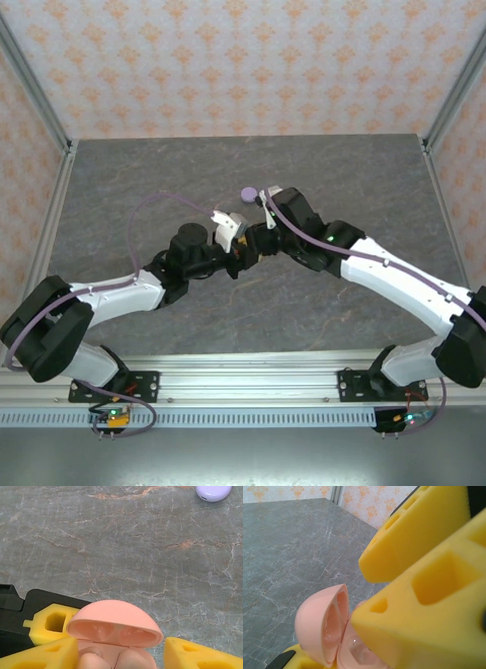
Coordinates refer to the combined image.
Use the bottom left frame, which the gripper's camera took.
Check whether the distance from the camera to the pale pink charging case at (x=115, y=648) exceeds 15 cm.

no

Check whether the distance from the camera to pixel (x=112, y=521) exceeds 19 cm.

yes

Check whether the distance from the camera to pixel (x=167, y=506) exceeds 70 cm.

no

Check whether the distance from the camera to pixel (x=154, y=579) exceeds 20 cm.

yes

Check whether the distance from the camera to pixel (x=13, y=490) exceeds 80 cm.

no

Check whether the distance from the camera to pixel (x=201, y=666) exceeds 4.2 cm.

yes

